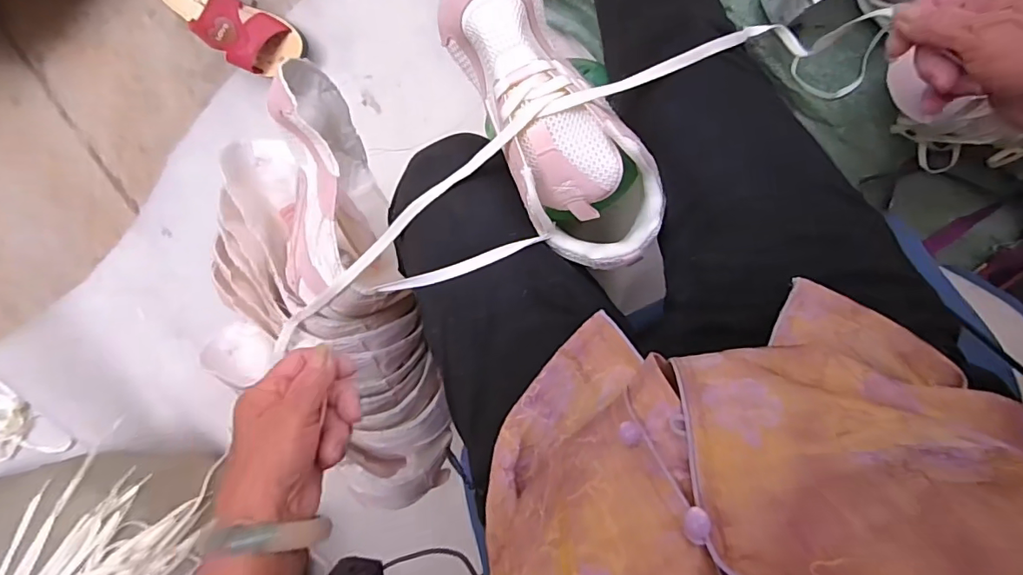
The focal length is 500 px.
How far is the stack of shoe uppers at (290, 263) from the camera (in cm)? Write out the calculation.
Endpoints: (275, 77), (406, 507)
True size: about 42.7 cm
Size in the image = sqrt((406 - 275)^2 + (507 - 77)^2) = 450 px
Distance = focal length * true size / size in the image = 500 * 42.7 / 450 = 47.4 cm
